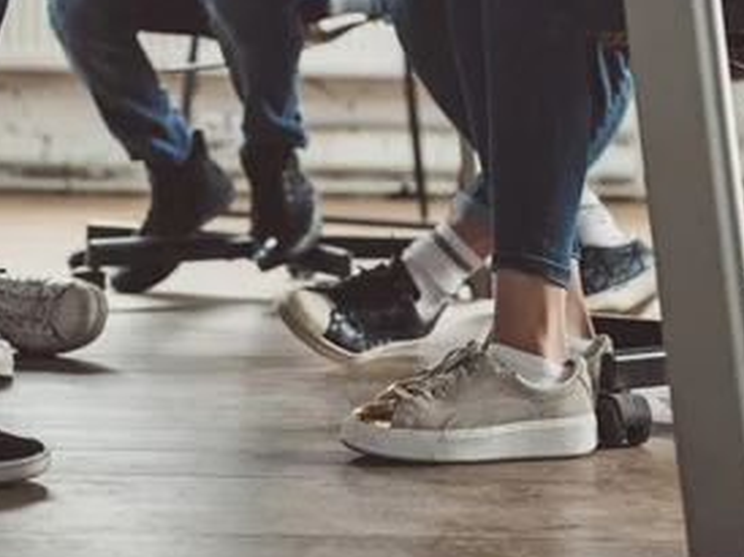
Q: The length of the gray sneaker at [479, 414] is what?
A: about 0.25 m
